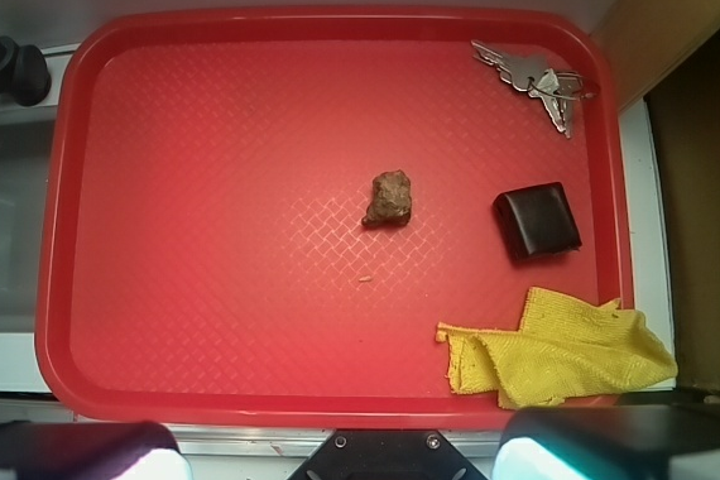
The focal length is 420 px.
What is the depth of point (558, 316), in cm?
28.7
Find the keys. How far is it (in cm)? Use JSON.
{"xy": [536, 78], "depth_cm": 30.5}
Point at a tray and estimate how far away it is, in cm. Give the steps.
Position in the image: (322, 402)
Edges: (46, 217), (625, 217)
Span in pixels = 625 - 46 = 579 px
Physical span ~ 41.1 cm
Depth = focal length * physical span / span in pixels = 420 * 41.1 / 579 = 29.8 cm
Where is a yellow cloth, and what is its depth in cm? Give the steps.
Position in the image: (557, 354)
Edges: (449, 364), (648, 327)
Span in pixels = sqrt((648 - 449)**2 + (364 - 327)**2) = 202 px
Physical span ~ 14.0 cm
Depth = focal length * physical span / span in pixels = 420 * 14.0 / 202 = 29.1 cm
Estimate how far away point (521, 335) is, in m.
0.283
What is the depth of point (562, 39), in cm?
29.5
